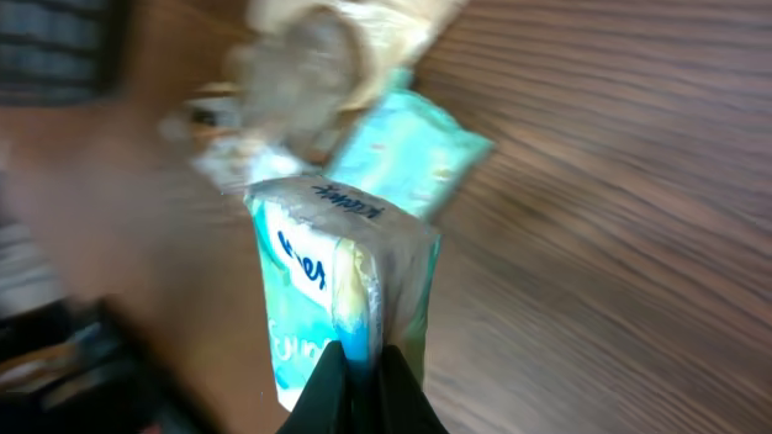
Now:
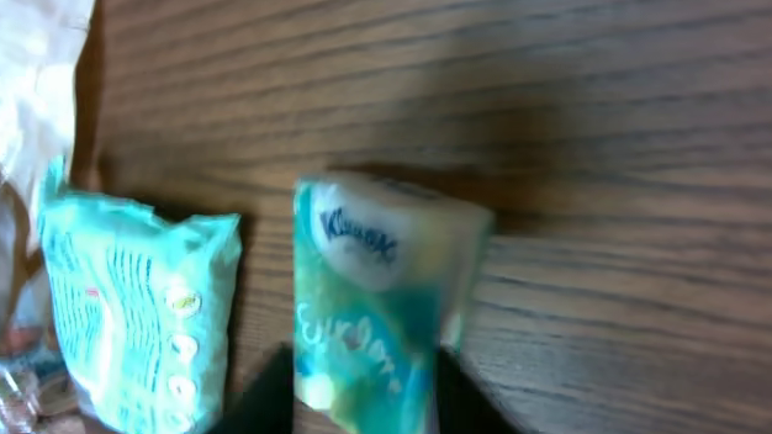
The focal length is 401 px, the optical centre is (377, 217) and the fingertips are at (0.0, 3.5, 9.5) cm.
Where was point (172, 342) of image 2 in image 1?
[412, 190]
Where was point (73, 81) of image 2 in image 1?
[429, 26]
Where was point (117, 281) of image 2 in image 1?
[407, 146]
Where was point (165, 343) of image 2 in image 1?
[411, 190]
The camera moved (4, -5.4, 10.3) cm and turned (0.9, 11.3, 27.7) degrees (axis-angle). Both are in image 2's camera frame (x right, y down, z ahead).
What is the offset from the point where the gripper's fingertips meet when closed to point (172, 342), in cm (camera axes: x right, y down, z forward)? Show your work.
Match in image 1: (412, 190)
Lens distortion: small
Without the rotation = (412, 190) rotated by (-0.9, -11.3, -27.7) degrees = (321, 202)
Shift in x = 321 - 172 = 149 px
Pixels from centre = 321 - 377 = -56 px
Depth = (focal length * move right - pixels from centre * move ahead) / shift = (401 * 4 - (-56) * 10.3) / 149 = (1604 - (-576.8)) / 149 = 2180.8 / 149 = 14.6 cm
Right of the camera = (x - centre x) * depth / focal length = (172 - 377) * 14.6 / 401 = -7.5 cm
Down from the camera = (y - centre y) * depth / focal length = (342 - 217) * 14.6 / 401 = 4.6 cm
Offset = (right, down, depth) - fingertips = (-7.5, 4.6, 14.6) - (0.0, 3.5, 9.5) = (-7.5, 1.1, 5.1) cm
Between the fingers? no
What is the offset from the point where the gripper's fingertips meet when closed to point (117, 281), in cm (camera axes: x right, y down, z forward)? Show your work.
Match in image 1: (407, 146)
Lens distortion: small
Without the rotation = (407, 146) rotated by (-0.9, -11.3, -27.7) degrees = (295, 164)
Shift in x = 295 - 117 = 178 px
Pixels from centre = 295 - 377 = -82 px
Depth = (focal length * move right - pixels from centre * move ahead) / shift = (401 * 4 - (-82) * 10.3) / 178 = (1604 - (-844.6)) / 178 = 2448.6 / 178 = 13.8 cm
Right of the camera = (x - centre x) * depth / focal length = (117 - 377) * 13.8 / 401 = -8.9 cm
Down from the camera = (y - centre y) * depth / focal length = (281 - 217) * 13.8 / 401 = 2.2 cm
Offset = (right, down, depth) - fingertips = (-8.9, 2.2, 13.8) - (0.0, 3.5, 9.5) = (-8.9, -1.3, 4.3) cm
Between the fingers? no
